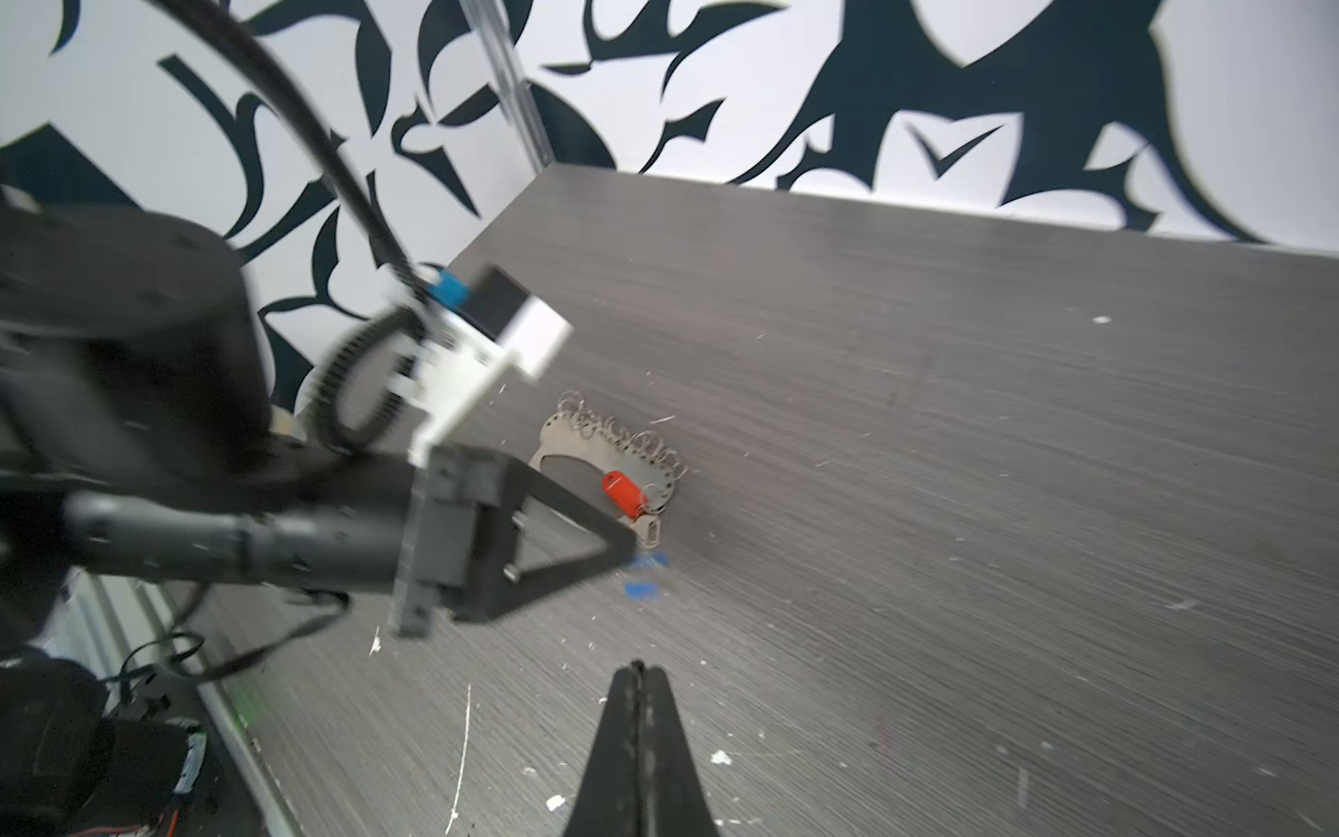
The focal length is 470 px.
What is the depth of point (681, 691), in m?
0.303
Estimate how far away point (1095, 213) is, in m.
0.441
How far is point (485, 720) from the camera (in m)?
0.324
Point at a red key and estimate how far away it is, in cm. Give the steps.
Pixel: (624, 492)
Edge pixels: (606, 473), (643, 514)
Span in pixels = √((643 − 606)² + (514 − 473)²) = 55 px
Actual span ≈ 4.7 cm
Distance = focal length × actual span / span in pixels = 470 × 4.7 / 55 = 40.2 cm
